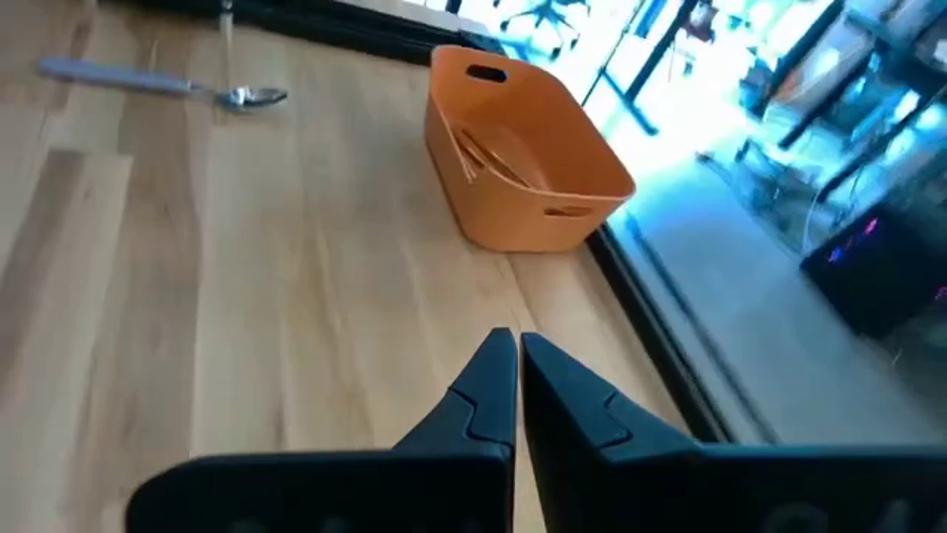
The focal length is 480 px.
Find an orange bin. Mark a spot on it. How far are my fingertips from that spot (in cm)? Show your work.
Where the fingertips would meet: at (528, 348), depth ≈ 10.9 cm
Orange bin: at (514, 206), depth ≈ 35.3 cm
Forward = object depth − fingertip depth = 35.3 − 10.9 = 24.4 cm
Right of the fingertips ≈ 1.3 cm
Down from the fingertips ≈ -6.3 cm
Straight-line distance = √(forward² + right² + down²) = √(24.4² + 1.3² + (-6.3)²) = 25.2 cm
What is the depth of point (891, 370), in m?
2.25
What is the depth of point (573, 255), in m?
0.44
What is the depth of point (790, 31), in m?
3.35
